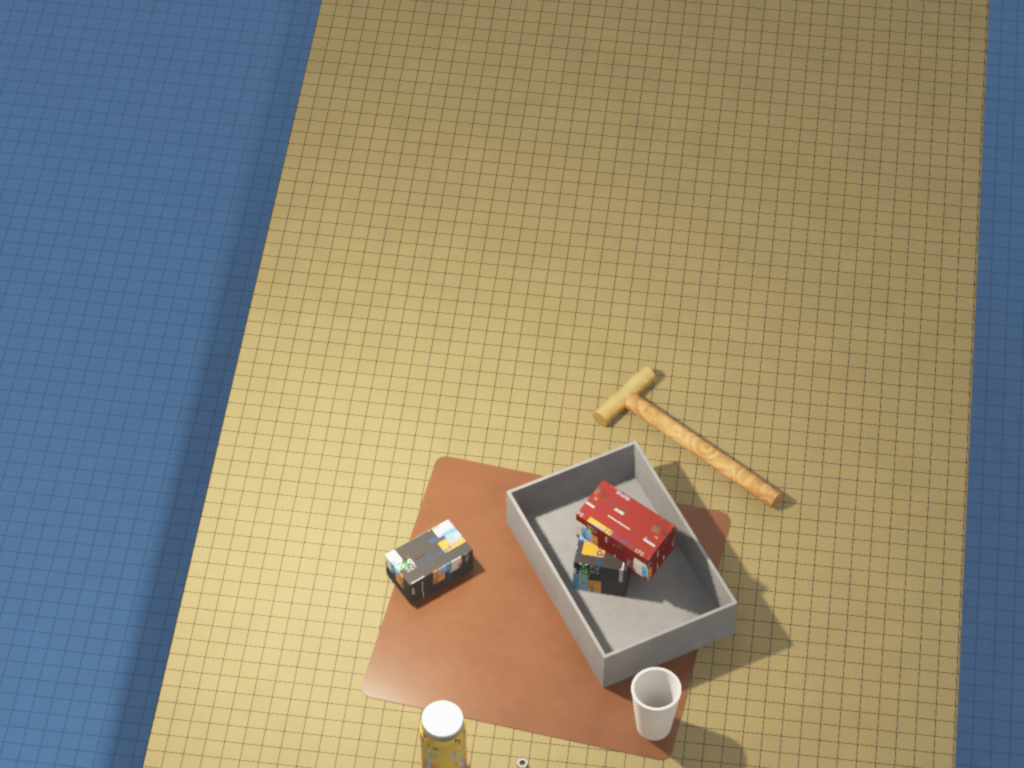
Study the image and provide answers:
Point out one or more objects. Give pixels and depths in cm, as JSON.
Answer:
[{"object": "cup", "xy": [655, 701], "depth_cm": 395.4}, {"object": "box", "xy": [429, 562], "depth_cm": 406.2}]

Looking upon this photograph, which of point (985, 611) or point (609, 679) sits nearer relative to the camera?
point (609, 679)

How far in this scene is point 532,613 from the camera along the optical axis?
160.21 inches

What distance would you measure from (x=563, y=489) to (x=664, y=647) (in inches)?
11.64

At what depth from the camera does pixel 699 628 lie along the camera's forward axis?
3994 millimetres

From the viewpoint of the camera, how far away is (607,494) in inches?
158.32

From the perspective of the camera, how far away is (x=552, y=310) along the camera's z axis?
4393mm

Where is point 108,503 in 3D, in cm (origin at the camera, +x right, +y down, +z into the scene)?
(-68.0, 20.1, 501.6)

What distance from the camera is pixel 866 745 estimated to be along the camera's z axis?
394.3cm

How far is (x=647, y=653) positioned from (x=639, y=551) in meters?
0.14

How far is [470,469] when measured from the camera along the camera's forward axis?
13.835 ft

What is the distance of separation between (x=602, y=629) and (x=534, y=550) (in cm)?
14.3

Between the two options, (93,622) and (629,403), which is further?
(93,622)

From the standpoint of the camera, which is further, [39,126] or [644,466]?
[39,126]

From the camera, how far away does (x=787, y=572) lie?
4110 mm

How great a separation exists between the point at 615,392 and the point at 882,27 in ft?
2.84

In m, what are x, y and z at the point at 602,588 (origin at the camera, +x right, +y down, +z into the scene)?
(0.124, 0.280, 4.074)

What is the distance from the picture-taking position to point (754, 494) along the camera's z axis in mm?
4173
